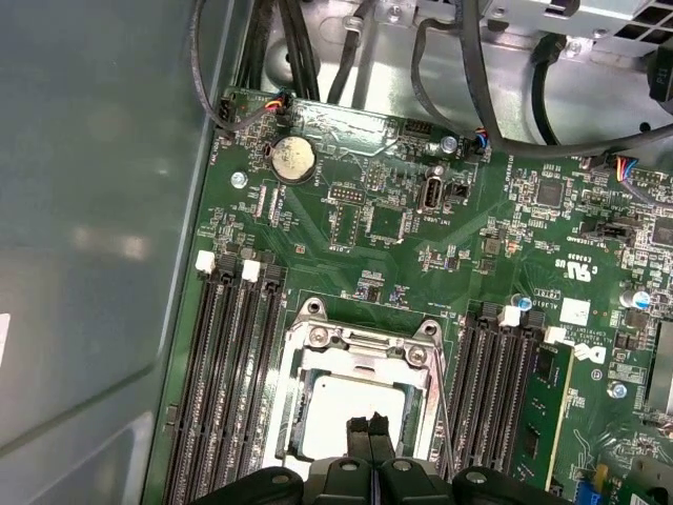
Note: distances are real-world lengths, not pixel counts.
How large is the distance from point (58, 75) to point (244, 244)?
109mm

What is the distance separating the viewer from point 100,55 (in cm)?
11.1

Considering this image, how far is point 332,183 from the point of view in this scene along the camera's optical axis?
0.20 metres

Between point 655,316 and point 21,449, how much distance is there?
252mm

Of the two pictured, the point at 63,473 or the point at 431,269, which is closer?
the point at 63,473

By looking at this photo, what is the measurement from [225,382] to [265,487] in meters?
0.11

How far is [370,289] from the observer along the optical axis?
197 mm

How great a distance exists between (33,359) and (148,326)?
2.63 inches

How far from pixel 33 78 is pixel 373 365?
0.513ft

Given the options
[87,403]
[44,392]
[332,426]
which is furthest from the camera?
[332,426]

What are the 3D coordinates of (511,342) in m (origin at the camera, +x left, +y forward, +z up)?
(-0.081, 0.191, -0.038)

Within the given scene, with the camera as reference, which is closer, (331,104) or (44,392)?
(44,392)

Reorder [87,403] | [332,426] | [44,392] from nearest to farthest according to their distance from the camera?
[44,392], [87,403], [332,426]

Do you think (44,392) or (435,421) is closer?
(44,392)

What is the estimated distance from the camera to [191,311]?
0.20 meters

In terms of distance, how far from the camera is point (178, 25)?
0.15 meters

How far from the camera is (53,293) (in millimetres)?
110

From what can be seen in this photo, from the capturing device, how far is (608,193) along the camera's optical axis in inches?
7.77

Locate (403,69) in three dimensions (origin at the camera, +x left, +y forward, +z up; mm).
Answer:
(-35, 213, 97)

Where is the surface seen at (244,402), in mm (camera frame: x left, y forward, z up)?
(42, 195, -67)

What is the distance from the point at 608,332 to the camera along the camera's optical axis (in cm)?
19.6

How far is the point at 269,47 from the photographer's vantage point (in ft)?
0.70

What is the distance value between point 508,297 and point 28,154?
18.8 cm
